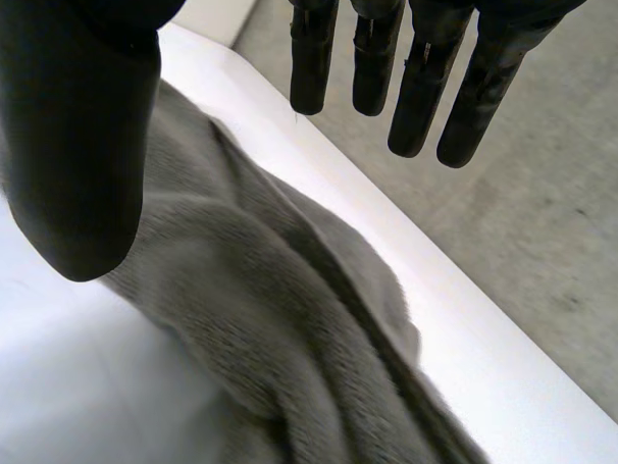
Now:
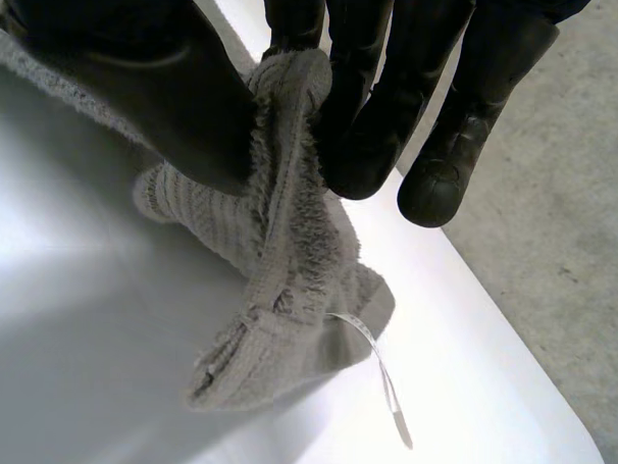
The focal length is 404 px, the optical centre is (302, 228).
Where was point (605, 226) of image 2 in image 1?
out of view
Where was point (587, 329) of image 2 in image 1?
out of view
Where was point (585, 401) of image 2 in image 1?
out of view
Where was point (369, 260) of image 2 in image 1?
out of view
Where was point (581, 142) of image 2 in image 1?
out of view
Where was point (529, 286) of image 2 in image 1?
out of view
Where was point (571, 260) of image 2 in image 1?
out of view
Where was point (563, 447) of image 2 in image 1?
out of view
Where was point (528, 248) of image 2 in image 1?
out of view
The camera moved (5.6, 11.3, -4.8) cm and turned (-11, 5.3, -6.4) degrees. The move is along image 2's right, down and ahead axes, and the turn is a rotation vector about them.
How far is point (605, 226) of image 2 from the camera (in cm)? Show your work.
In image 1: out of view, so can't triangulate
Depth by eye ≈ 53.2 cm
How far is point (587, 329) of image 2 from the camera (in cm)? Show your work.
In image 1: out of view, so can't triangulate
Depth by eye ≈ 55.8 cm
